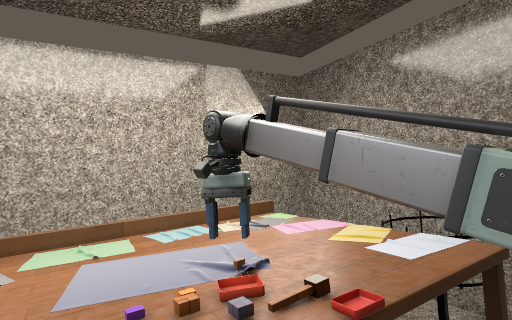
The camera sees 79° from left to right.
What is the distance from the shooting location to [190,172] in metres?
2.90

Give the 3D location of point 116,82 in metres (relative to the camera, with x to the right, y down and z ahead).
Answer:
(-1.173, -0.652, 2.598)

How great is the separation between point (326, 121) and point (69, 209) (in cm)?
252.7

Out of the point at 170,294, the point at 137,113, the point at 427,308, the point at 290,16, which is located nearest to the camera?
the point at 170,294

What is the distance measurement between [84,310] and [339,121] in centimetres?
277.6

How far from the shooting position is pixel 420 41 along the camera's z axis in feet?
8.05

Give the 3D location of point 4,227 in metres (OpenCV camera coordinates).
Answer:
(-1.750, 0.470, 2.149)

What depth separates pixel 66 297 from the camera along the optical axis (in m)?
1.05

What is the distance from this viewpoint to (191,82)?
2.96 m

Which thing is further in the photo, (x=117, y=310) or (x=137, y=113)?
(x=137, y=113)

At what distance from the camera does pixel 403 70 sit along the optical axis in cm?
258.2

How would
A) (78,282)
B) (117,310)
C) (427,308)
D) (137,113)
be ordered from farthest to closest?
1. (137,113)
2. (427,308)
3. (78,282)
4. (117,310)

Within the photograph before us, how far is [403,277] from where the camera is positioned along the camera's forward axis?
102.3cm

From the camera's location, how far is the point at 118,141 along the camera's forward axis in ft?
8.46

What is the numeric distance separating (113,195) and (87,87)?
894 mm

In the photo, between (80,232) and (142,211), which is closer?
(80,232)

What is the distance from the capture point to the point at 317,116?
3.45 m

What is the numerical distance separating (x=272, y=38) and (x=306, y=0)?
2.498 ft

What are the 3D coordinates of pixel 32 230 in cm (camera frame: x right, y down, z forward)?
(-161.5, 50.9, 223.2)

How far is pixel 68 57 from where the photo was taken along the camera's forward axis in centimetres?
242.0

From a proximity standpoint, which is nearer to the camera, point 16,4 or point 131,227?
point 131,227

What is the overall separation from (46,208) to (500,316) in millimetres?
2757

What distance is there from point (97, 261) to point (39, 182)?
3.881 feet
